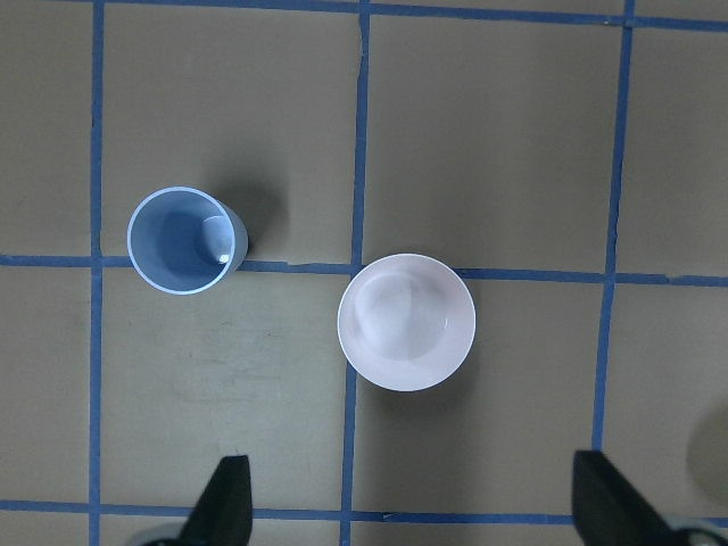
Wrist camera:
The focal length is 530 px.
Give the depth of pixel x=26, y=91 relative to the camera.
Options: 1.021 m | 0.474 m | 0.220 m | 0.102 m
0.474 m
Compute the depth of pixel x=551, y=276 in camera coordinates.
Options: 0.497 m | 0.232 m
0.497 m
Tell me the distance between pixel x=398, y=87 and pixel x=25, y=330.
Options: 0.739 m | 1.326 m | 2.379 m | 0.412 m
0.412 m
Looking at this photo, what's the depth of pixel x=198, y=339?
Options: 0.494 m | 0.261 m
0.494 m
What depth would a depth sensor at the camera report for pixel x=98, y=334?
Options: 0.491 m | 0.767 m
0.491 m
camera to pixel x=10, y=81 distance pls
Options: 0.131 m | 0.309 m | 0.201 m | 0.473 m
0.473 m
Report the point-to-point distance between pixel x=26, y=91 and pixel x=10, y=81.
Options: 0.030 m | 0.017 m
0.017 m
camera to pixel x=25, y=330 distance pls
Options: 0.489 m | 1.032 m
0.489 m
